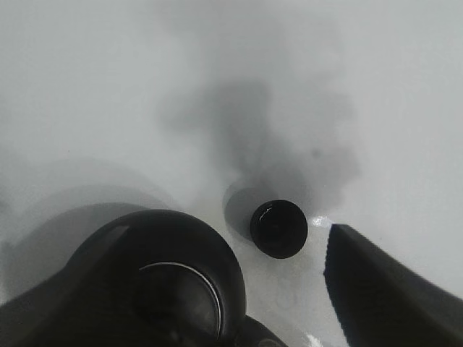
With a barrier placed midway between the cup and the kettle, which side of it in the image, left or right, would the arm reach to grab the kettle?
left
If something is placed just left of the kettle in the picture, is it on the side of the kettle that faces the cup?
no
